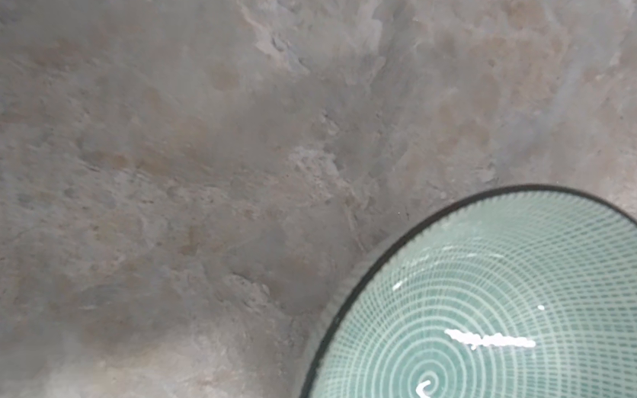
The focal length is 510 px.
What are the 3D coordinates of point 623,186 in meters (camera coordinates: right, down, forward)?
(0.118, -0.004, 0.196)

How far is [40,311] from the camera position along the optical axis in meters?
0.137

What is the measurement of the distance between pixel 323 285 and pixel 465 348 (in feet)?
0.159

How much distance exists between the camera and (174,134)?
0.478ft

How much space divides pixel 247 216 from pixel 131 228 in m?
0.032

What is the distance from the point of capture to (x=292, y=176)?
15.7 centimetres

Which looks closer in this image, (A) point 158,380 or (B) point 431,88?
(A) point 158,380

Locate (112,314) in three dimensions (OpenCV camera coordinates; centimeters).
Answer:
(-5.7, 3.0, 14.3)

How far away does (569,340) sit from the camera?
15.1cm

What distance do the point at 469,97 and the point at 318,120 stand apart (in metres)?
0.055

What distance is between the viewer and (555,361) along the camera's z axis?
0.154 meters

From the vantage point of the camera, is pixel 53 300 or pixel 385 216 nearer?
pixel 53 300

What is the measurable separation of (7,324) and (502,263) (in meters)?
0.136

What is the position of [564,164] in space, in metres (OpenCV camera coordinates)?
(0.091, -0.012, 0.187)

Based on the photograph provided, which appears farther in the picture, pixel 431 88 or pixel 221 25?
pixel 431 88

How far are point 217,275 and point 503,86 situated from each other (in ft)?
0.373

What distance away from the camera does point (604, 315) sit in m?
0.142

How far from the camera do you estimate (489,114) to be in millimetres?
177

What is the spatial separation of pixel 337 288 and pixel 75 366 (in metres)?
0.077

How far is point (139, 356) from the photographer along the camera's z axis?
0.477 feet

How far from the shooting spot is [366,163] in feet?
0.537
